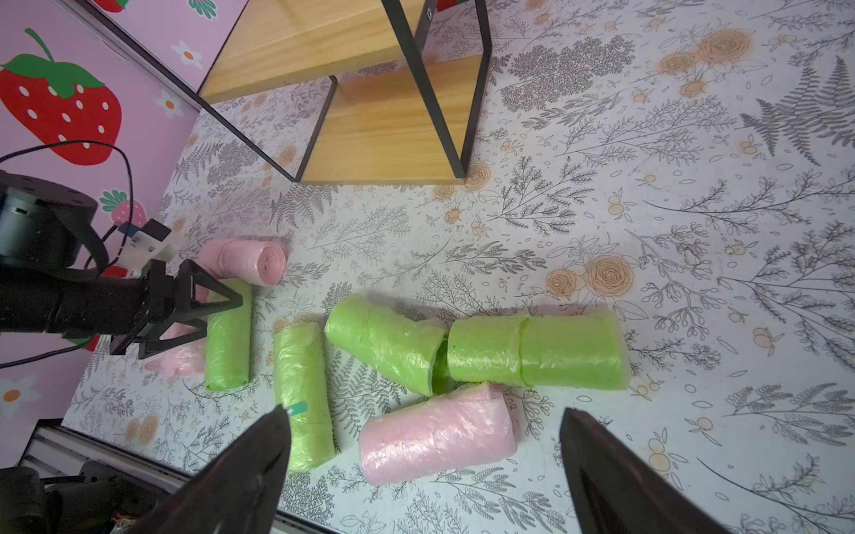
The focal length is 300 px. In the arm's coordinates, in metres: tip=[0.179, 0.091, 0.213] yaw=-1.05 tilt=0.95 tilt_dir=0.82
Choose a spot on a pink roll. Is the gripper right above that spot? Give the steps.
Pink roll: at (455, 430)
Where the gripper would land: (502, 419)
Error right in the image ≈ -0.039 m
Error up in the image ≈ -0.009 m
Image right, in the arm's axes = (cos(yaw), sin(yaw)) = (cos(-1.05), sin(-1.05)) = (0.498, -0.867)
Image up, in the arm's axes = (-sin(yaw), cos(yaw)) = (0.867, 0.498)
Move = error right × image right + error up × image up = -0.039 × (0.498, -0.867) + (-0.009) × (0.867, 0.498) = (-0.027, 0.029) m
Target = tip + move = (0.179, 0.091) + (-0.027, 0.029) = (0.152, 0.120) m
Distance to move = √((-0.027)² + 0.029²) = 0.040 m
Lined up (within 0.02 m)? 0.040 ≥ 0.02, so no
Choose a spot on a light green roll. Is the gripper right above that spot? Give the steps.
Light green roll: at (396, 343)
Where the gripper would land: (502, 419)
Error right in the image ≈ -0.092 m
Error up in the image ≈ 0.059 m
Image right, in the arm's axes = (cos(yaw), sin(yaw)) = (cos(-1.05), sin(-1.05)) = (0.498, -0.867)
Image up, in the arm's axes = (-sin(yaw), cos(yaw)) = (0.867, 0.498)
Move = error right × image right + error up × image up = -0.092 × (0.498, -0.867) + 0.059 × (0.867, 0.498) = (0.005, 0.109) m
Target = tip + move = (0.179, 0.091) + (0.005, 0.109) = (0.184, 0.200) m
Distance to move = √(0.005² + 0.109²) = 0.109 m
Lined up (within 0.02 m)? 0.109 ≥ 0.02, so no
